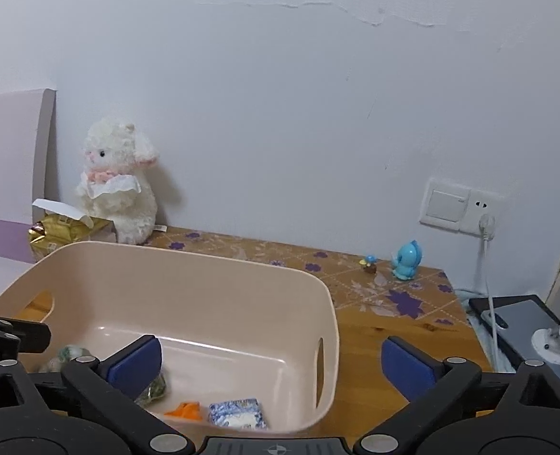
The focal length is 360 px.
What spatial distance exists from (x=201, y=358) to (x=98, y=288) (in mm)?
147

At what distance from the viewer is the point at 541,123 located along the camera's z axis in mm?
544

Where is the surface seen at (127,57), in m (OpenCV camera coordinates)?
(-0.291, -0.334, 0.590)

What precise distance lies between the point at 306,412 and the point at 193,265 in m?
0.19

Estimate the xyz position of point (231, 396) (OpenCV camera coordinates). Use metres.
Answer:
(-0.049, 0.170, 0.330)

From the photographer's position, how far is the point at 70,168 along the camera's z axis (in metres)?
0.69

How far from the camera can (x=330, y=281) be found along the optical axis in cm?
58.0

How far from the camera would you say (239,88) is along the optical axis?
0.60 meters

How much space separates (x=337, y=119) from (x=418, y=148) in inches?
6.12

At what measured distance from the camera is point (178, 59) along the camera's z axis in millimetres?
586

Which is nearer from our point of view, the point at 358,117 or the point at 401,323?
the point at 401,323

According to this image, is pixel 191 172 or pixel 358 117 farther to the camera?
pixel 191 172

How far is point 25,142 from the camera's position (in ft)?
1.97

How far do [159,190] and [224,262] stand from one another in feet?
1.28

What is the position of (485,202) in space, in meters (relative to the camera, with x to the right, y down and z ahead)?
(0.401, -0.057, 0.616)

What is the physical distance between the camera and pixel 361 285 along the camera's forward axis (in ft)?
1.89

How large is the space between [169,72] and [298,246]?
416 millimetres

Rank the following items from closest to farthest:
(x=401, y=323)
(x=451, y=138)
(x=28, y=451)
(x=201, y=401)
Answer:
(x=28, y=451) → (x=201, y=401) → (x=401, y=323) → (x=451, y=138)

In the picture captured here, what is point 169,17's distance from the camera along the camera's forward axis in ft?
1.83

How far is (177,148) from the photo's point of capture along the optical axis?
650mm

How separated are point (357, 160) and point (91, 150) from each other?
0.47m

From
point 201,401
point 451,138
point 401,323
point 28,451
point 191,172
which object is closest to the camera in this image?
point 28,451
